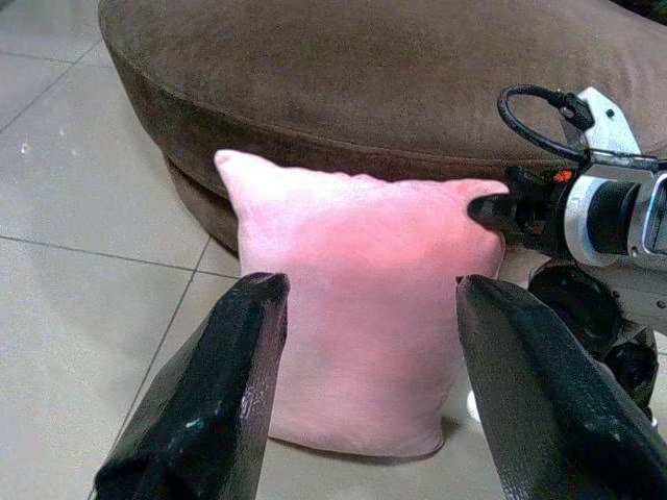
depth separation the spot at (651, 239) to the spot at (367, 431) ... 237mm
depth to the spot at (64, 153) ... 889mm
the pillow at (354, 301) depth ... 387mm
the spot at (428, 233) depth value ... 367mm
the spot at (367, 431) ↔ the pillow at (354, 301) distance ... 186mm
